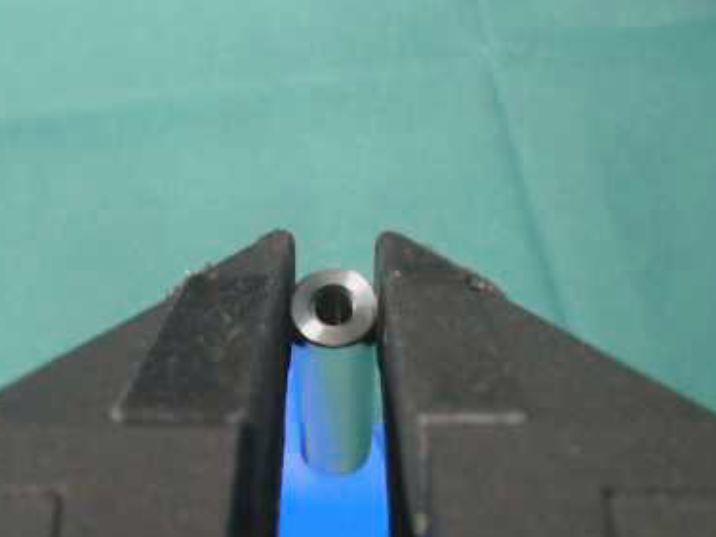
For the spot at pixel [566, 347] and the spot at pixel [383, 248], whose distance to the camera is larger? -> the spot at pixel [383, 248]
Estimate the real-world distance between the spot at pixel [492, 480] and the spot at pixel [406, 141]. (Unit: mm) -> 255 millimeters
Give me the range from the camera to the spot at pixel [157, 124]. (Unit: mm) -> 341 millimeters
Which is the far one, the spot at pixel [406, 141] or the spot at pixel [492, 480]? -> the spot at pixel [406, 141]
In this picture, how far from the camera is the spot at pixel [410, 84] (mm)? -> 350 millimeters
What's the distance to the spot at pixel [210, 23] from the camera position (mm)? -> 363 millimeters
Length of the straight line joining the spot at pixel [157, 124] and the spot at pixel [383, 248] (mm)? -> 208 millimeters
Distance from the spot at pixel [566, 347] to the spot at pixel [410, 84] (mm)? -> 245 millimeters
